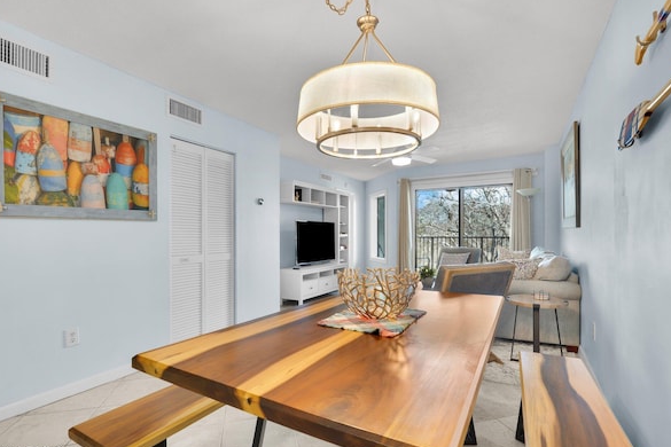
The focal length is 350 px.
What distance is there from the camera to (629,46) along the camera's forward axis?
1704mm

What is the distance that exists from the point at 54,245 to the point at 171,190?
1.01 m

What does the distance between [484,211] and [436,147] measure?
206 centimetres

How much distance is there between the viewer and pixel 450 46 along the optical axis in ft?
7.87

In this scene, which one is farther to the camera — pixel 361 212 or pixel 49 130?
pixel 361 212

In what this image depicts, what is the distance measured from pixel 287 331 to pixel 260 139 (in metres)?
3.31

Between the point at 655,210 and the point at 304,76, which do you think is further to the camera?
the point at 304,76

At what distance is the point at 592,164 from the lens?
8.08 ft

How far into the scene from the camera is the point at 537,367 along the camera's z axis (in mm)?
1531

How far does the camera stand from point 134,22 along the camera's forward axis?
2159 mm

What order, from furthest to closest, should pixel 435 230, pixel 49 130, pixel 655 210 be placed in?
pixel 435 230
pixel 49 130
pixel 655 210

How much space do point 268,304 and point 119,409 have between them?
9.81 feet

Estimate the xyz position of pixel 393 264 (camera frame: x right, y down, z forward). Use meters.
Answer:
(1.22, 0.85, 7.20)

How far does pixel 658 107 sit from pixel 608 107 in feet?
3.28

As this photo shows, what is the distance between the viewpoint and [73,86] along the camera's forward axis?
2.47m

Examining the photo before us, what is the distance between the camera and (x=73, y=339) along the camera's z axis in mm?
2409

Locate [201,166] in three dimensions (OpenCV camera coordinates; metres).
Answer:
(-1.32, -0.55, 3.43)

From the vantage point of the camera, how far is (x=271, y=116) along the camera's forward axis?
3721 millimetres

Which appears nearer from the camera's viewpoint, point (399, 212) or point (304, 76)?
point (304, 76)

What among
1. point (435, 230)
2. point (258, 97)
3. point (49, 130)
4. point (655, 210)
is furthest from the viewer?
point (435, 230)

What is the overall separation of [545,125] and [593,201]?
2.11 metres

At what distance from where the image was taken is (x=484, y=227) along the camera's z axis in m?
6.43

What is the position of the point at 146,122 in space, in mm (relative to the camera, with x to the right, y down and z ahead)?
(-1575, -843, 2926)
